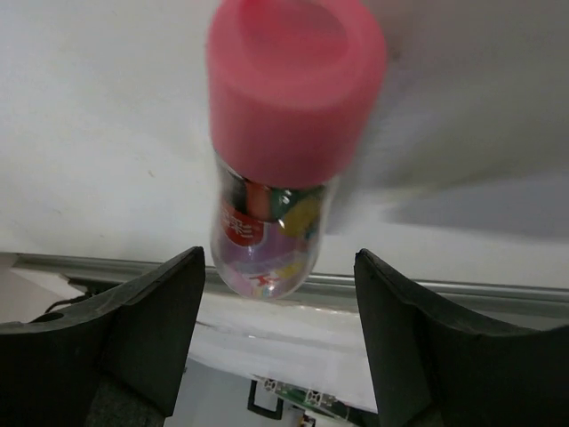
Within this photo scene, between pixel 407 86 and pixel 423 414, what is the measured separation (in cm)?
8.5

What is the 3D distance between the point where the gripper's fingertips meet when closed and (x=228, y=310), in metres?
0.242

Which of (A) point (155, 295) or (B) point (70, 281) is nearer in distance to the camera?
(A) point (155, 295)

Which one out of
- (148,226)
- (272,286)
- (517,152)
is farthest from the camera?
(148,226)

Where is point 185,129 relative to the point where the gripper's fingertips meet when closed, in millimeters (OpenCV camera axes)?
(-40, -54, 1)

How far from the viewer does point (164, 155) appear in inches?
6.80

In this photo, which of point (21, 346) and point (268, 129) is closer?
point (21, 346)

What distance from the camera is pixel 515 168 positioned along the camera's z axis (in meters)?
0.114

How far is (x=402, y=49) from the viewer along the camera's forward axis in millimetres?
93

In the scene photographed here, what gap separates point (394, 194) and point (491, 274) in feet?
0.238

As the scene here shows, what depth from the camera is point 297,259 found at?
0.133 meters

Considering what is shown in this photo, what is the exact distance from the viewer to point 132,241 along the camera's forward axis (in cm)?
30.1

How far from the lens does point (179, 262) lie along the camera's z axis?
122mm

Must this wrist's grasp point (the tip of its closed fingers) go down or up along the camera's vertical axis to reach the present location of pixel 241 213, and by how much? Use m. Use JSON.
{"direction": "up", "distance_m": 0.018}

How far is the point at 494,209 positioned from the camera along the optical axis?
0.132 m

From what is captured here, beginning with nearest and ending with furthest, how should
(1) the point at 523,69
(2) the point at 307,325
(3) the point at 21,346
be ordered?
(3) the point at 21,346 → (1) the point at 523,69 → (2) the point at 307,325

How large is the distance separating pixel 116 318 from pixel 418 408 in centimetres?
6.9

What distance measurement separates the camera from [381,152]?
0.126 meters

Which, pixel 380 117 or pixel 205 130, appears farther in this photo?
pixel 205 130

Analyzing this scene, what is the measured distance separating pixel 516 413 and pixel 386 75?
8.6 centimetres

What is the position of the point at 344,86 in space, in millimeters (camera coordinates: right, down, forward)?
(14, -34, 95)

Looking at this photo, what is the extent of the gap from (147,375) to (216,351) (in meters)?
0.678

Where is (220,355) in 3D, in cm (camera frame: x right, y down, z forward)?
(-15.3, 30.4, 73.2)

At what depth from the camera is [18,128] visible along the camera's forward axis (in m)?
0.196

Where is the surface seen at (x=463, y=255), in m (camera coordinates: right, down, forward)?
(0.081, 0.021, 0.164)

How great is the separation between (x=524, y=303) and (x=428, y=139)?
5.00 inches

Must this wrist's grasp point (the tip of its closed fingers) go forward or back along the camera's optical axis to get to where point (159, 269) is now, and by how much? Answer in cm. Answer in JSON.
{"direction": "back", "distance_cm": 3.5}
